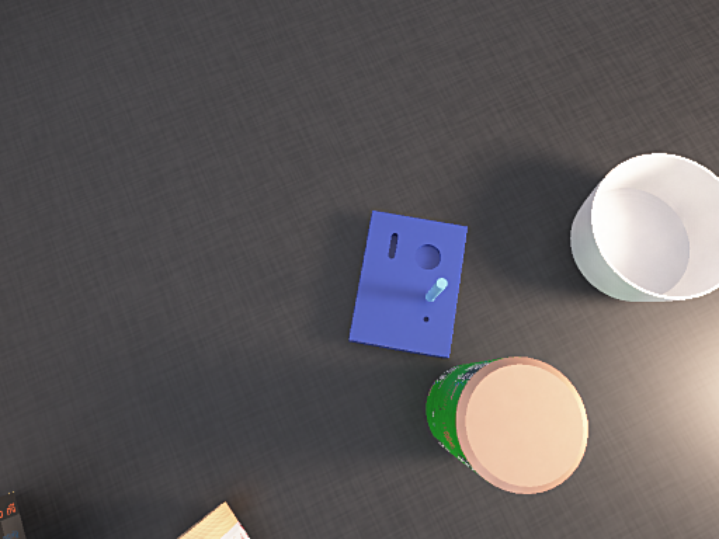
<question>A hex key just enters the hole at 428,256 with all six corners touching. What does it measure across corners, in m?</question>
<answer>0.02</answer>
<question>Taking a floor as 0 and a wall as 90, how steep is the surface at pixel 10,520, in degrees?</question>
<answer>90</answer>
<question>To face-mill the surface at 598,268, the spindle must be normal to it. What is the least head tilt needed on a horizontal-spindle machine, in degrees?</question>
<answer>6</answer>
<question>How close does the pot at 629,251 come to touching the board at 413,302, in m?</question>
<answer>0.08</answer>
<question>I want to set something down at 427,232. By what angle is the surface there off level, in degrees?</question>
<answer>0</answer>
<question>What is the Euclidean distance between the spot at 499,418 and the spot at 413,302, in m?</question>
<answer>0.13</answer>
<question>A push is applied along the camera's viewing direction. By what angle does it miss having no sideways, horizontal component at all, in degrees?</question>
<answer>12</answer>
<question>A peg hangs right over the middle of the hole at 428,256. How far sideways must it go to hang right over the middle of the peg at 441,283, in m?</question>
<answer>0.03</answer>
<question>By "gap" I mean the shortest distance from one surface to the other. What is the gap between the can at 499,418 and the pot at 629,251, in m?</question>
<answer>0.10</answer>
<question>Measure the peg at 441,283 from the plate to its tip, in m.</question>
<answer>0.05</answer>
